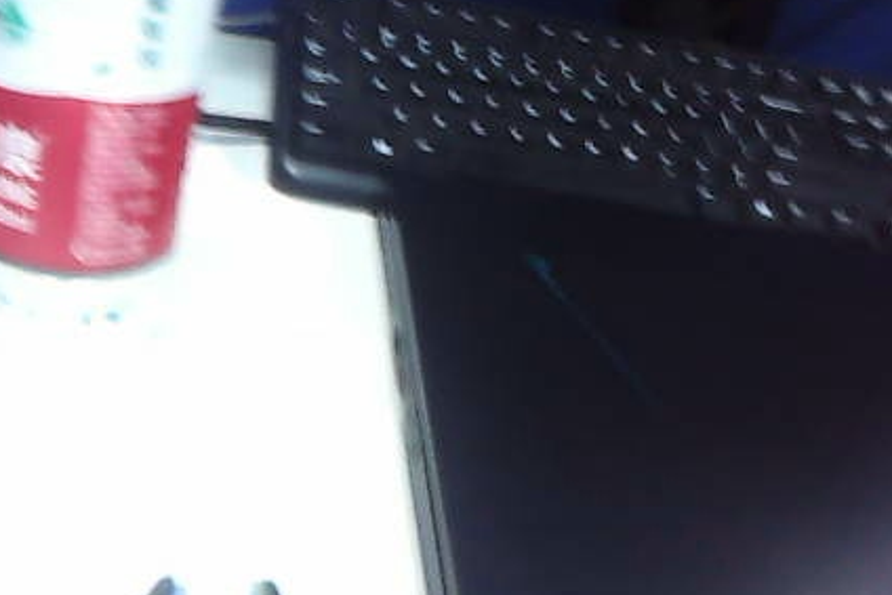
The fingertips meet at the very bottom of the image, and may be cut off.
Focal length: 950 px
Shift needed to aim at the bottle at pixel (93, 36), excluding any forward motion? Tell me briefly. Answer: That's 4.5cm to the left and 0.3cm up.
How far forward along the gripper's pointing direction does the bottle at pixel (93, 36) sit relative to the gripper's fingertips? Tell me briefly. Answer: 15.8cm or so.
